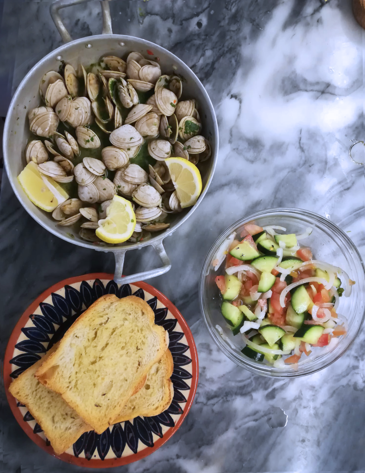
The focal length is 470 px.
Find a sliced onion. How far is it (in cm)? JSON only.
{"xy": [265, 349], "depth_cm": 61.8}
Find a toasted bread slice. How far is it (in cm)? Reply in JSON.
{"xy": [104, 357], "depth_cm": 61.8}
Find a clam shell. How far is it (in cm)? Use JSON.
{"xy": [126, 137], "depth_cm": 59.2}
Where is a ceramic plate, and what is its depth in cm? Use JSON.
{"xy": [55, 327], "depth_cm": 63.4}
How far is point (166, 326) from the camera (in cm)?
63.9
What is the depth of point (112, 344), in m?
0.623
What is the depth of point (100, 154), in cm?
61.3
